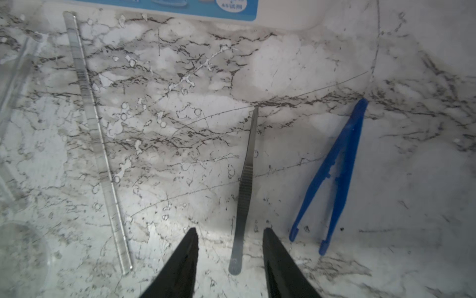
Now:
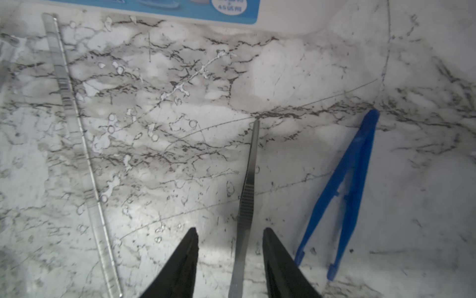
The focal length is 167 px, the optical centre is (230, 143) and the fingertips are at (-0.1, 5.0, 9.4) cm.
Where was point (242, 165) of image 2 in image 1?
[242, 150]
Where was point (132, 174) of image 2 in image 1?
[142, 157]
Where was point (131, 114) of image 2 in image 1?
[141, 103]
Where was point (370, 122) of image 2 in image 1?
[359, 111]
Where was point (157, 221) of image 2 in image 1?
[165, 200]
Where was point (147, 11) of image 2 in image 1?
[157, 9]
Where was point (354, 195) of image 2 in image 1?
[344, 178]
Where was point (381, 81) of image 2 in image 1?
[370, 73]
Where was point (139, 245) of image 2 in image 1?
[148, 222]
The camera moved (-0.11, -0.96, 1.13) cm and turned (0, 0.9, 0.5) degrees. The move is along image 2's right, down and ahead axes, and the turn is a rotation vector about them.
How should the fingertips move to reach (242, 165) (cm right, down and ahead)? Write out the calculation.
In image 1: (242, 150)
Lens distortion: small, but non-square pixels can throw off triangulation
Depth ~ 11.7 cm
Right of the camera = (x - centre x) * depth / focal length = (242 - 230) * 11.7 / 167 = 0.8 cm
Down from the camera = (y - centre y) * depth / focal length = (165 - 143) * 11.7 / 167 = 1.5 cm
Offset = (right, down, depth) - fingertips = (0.8, 1.5, 11.7) - (-0.1, 5.0, 9.4) = (0.9, -3.5, 2.3) cm
Between the fingers? no
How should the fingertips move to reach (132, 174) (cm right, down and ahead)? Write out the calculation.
In image 1: (142, 157)
Lens distortion: small
Without the rotation = (142, 157) rotated by (0, -0.9, -0.5) degrees = (139, 158)
Shift in y = 158 - 174 = -16 px
Pixels from centre = 158 - 143 = 15 px
Depth = (focal length * move down - pixels from centre * move ahead) / shift = (167 * (-0.96) - 15 * 1.13) / (-16) = (-160.32 - 16.95) / (-16) = -177.27 / (-16) = 11.1 cm
Right of the camera = (x - centre x) * depth / focal length = (132 - 230) * 11.1 / 167 = -6.5 cm
Down from the camera = (y - centre y) * depth / focal length = (174 - 143) * 11.1 / 167 = 2.1 cm
Offset = (right, down, depth) - fingertips = (-6.5, 2.1, 11.1) - (-0.1, 5.0, 9.4) = (-6.4, -2.9, 1.7) cm
Between the fingers? no
